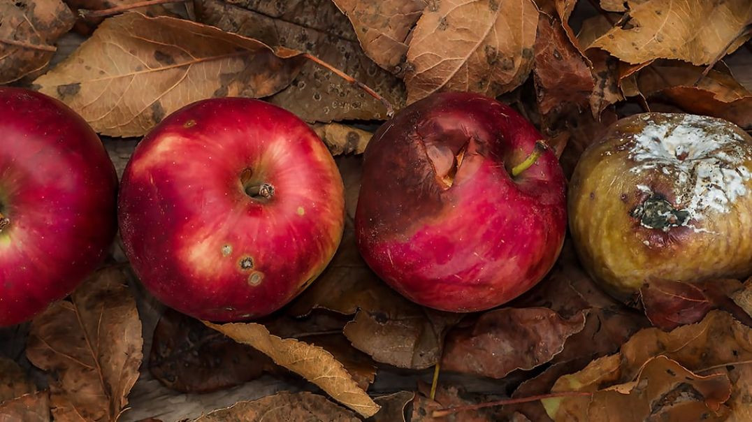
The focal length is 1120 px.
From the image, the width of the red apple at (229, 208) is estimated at 0.070 metres.
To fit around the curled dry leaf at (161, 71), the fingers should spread 0.034 metres.
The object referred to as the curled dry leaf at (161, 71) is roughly 0.094 metres long.
